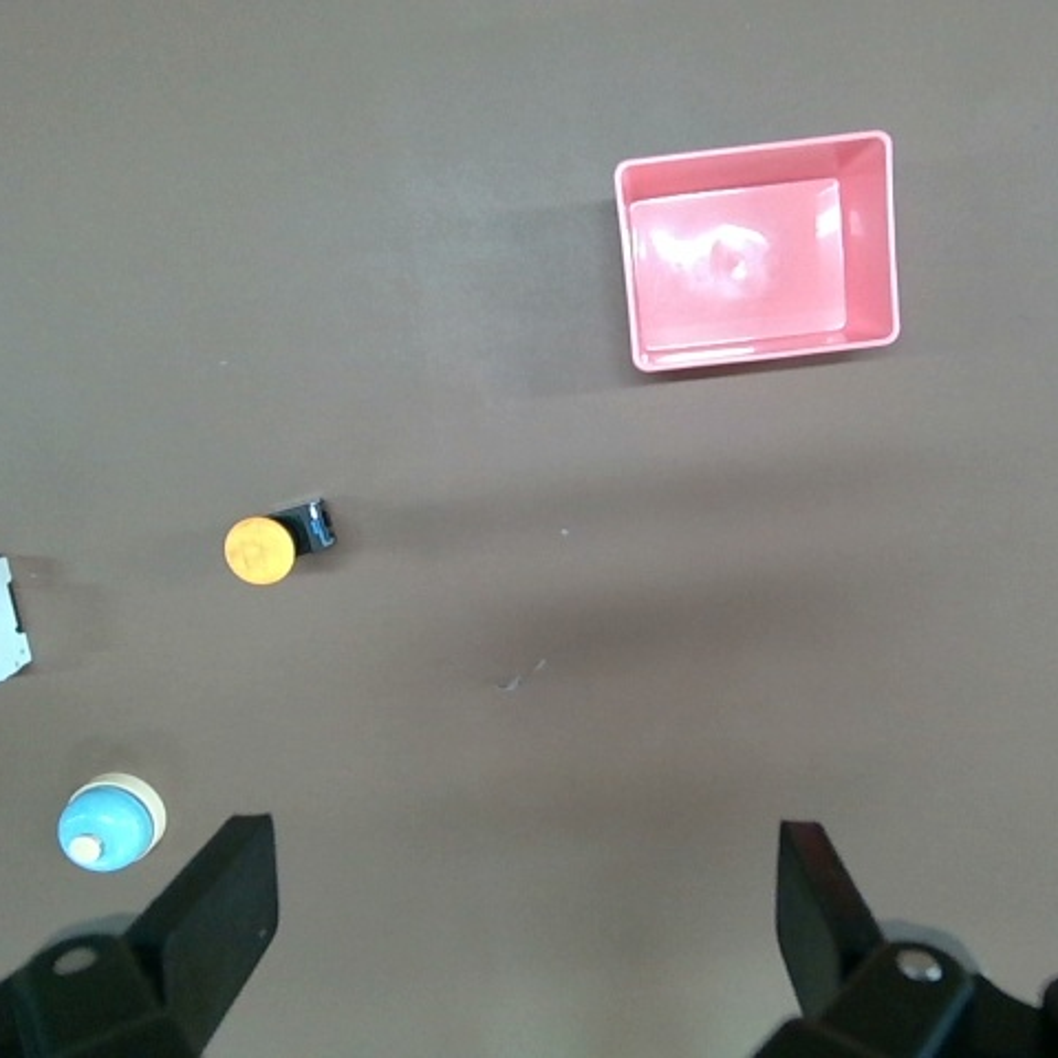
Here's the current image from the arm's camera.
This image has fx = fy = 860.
Q: Wider than 0.05 meters? I mean the yellow button located at (x=261, y=552). Return a boolean.
A: false
Q: Find the distance between the yellow button located at (x=261, y=552) and the camera. No need to be exact.
A: The camera is 0.48 meters from the yellow button located at (x=261, y=552).
